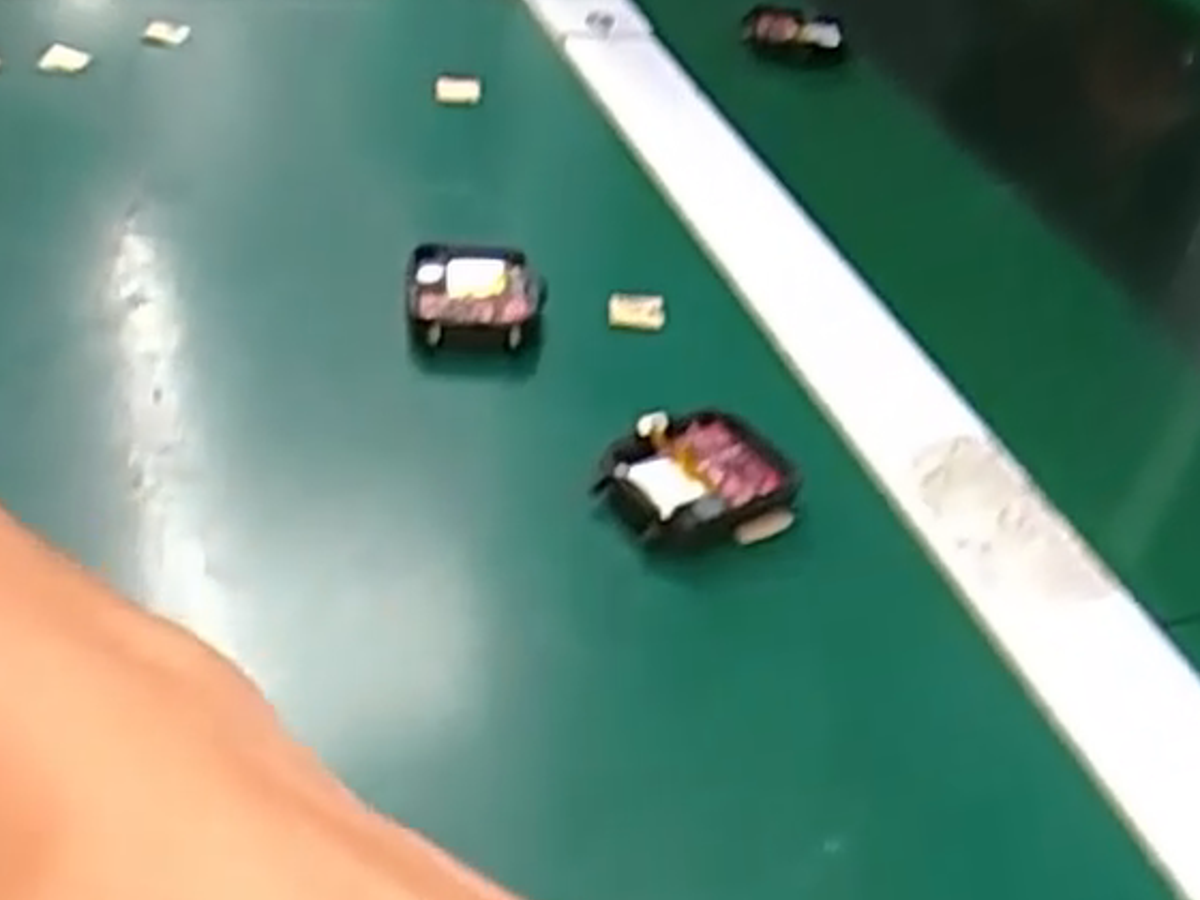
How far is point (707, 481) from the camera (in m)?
0.367
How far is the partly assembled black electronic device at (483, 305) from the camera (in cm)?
43.2
